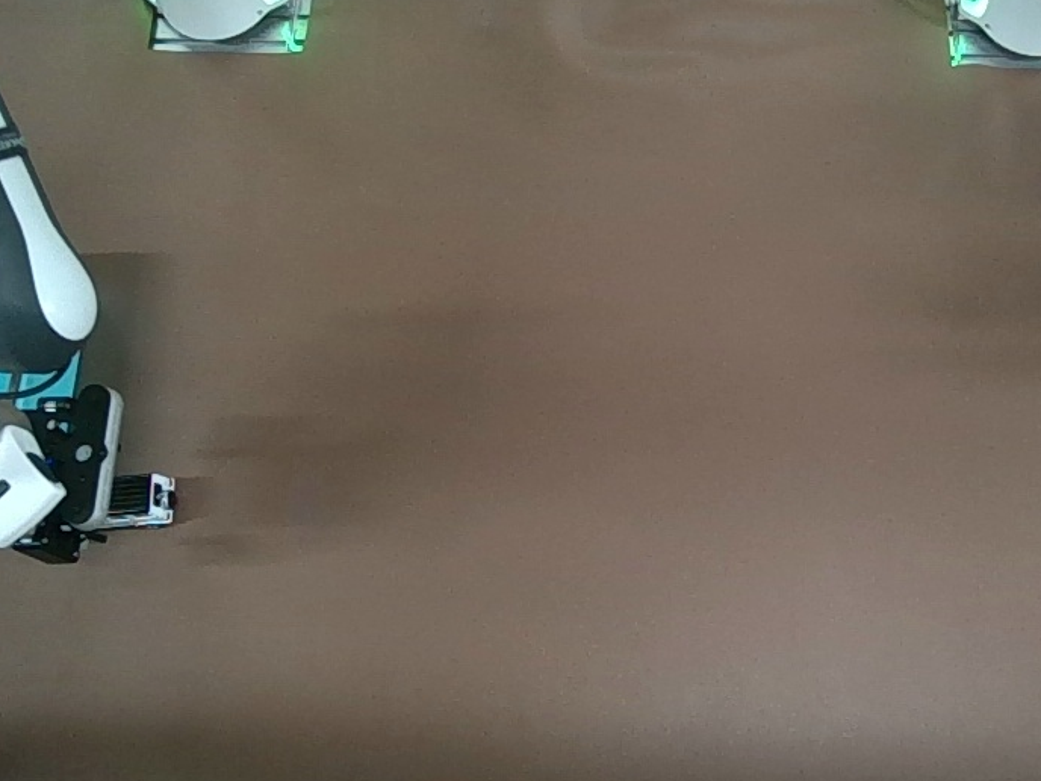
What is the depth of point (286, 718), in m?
0.995
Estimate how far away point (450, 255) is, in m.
1.159
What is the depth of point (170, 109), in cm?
122.2
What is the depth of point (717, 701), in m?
0.998
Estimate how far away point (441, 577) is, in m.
1.038
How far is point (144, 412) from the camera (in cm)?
109.9
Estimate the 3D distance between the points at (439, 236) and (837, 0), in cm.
58.9
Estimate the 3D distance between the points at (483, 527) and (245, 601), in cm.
25.6
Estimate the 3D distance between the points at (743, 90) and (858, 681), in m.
0.713
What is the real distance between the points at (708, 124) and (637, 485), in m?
0.459
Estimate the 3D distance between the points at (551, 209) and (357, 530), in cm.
43.4
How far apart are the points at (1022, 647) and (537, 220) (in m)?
0.709
